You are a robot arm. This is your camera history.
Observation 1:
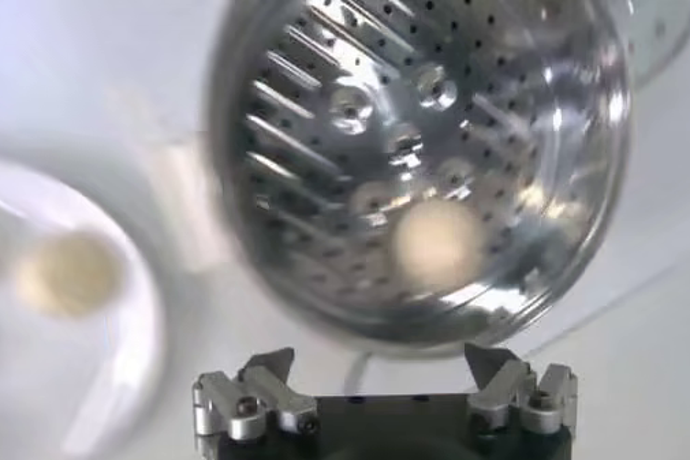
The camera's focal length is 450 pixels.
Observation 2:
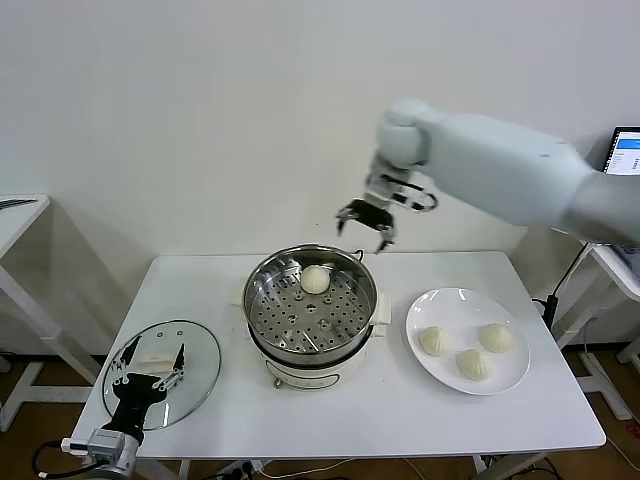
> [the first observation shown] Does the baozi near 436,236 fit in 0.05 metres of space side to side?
no
